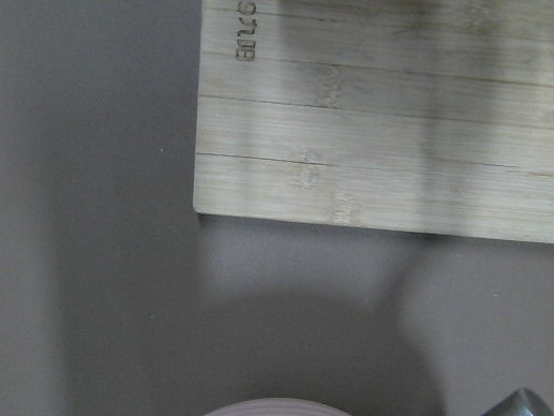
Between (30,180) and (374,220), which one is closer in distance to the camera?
(374,220)

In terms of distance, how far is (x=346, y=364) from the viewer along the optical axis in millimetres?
311

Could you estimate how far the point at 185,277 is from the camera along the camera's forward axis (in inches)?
12.10

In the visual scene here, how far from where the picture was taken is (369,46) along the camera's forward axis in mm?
266

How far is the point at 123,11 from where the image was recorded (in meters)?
0.29

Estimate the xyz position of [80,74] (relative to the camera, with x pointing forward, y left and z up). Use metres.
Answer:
(0.292, 0.112, 0.076)

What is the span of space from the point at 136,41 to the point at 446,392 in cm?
28.5

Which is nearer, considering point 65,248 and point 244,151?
point 244,151

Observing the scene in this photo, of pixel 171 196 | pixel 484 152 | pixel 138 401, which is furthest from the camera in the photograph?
pixel 138 401

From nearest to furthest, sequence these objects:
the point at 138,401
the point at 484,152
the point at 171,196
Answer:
1. the point at 484,152
2. the point at 171,196
3. the point at 138,401

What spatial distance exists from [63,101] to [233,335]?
171 mm

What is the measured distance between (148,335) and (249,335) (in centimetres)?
6.3

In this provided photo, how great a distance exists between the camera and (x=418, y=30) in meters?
0.26

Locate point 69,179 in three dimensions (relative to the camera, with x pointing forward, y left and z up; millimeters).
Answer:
(302, 123, 17)

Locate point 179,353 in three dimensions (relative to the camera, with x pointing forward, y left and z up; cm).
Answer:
(31.5, 6.2, -9.2)

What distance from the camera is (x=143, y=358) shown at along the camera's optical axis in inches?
12.46

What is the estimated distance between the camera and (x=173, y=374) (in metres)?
0.32

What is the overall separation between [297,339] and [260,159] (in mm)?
117

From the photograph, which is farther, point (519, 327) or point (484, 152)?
point (519, 327)

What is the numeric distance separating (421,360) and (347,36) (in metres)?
0.20

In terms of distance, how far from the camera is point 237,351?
31.3 cm

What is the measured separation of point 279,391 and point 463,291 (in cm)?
13.3

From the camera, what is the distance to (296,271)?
30.3 cm
